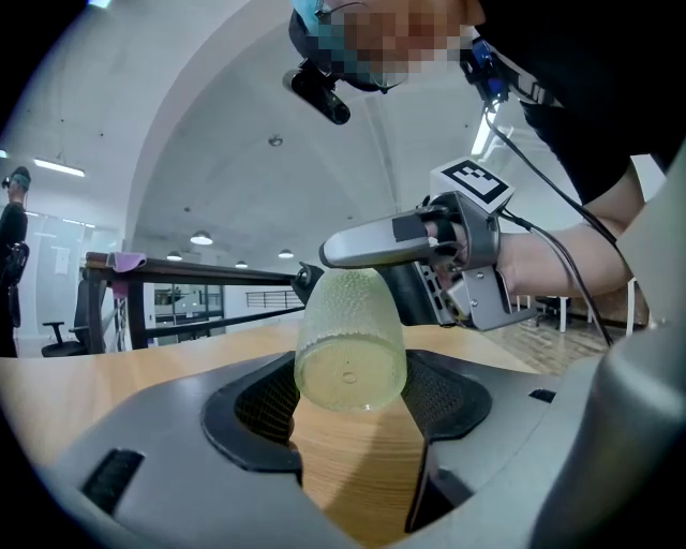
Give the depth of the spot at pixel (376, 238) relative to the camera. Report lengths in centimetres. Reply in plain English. Estimated at 10.5cm.
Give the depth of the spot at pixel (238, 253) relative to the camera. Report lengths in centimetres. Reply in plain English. Estimated at 544.2cm.
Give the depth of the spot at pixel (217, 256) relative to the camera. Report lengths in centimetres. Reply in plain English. Estimated at 497.1cm.
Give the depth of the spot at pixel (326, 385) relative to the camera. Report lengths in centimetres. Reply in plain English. Estimated at 7.9cm.
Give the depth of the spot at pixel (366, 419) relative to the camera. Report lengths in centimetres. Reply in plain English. Estimated at 13.9cm.
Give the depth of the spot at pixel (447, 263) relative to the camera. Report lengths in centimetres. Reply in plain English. Estimated at 12.9cm.
